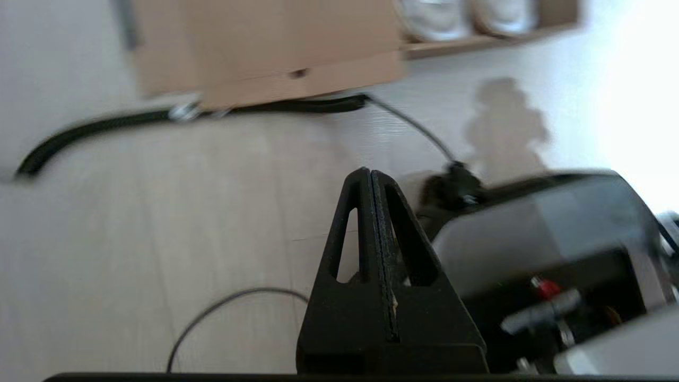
Which would the camera see as farther away: the surface at 577,257 or the surface at 611,147?
(A) the surface at 577,257
(B) the surface at 611,147
B
Where along the depth axis is the surface at 536,170, counting from the camera?
(A) 715 millimeters
(B) 2565 millimeters
(C) 1354 millimeters
A
What's the depth of the surface at 301,24 in this frame?
(A) 792 millimeters
(B) 505 millimeters
B
Find which of the surface at 604,177 and the surface at 170,26 lies farther from the camera.
(A) the surface at 170,26
(B) the surface at 604,177
A
At what distance from the camera does the surface at 395,24 appear?
(A) 473 millimeters
(B) 2098 millimeters
(C) 996 millimeters
(D) 4419 millimeters
A
